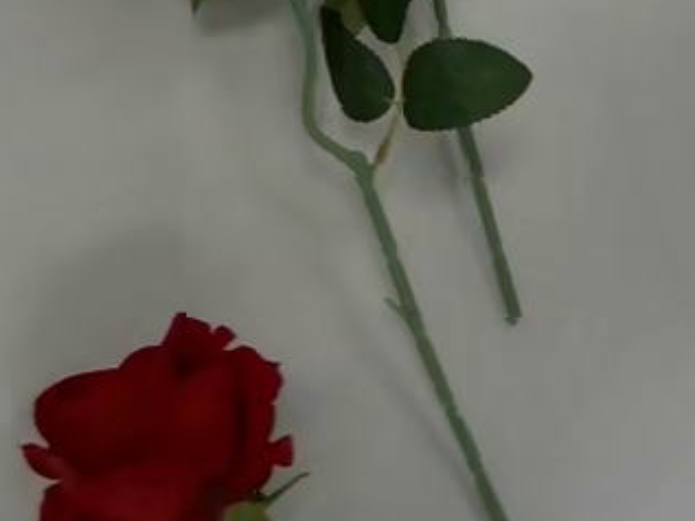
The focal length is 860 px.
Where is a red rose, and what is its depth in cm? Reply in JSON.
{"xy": [154, 456], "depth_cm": 24.5}
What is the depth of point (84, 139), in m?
0.315
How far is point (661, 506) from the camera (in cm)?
38.6
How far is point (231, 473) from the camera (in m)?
0.253
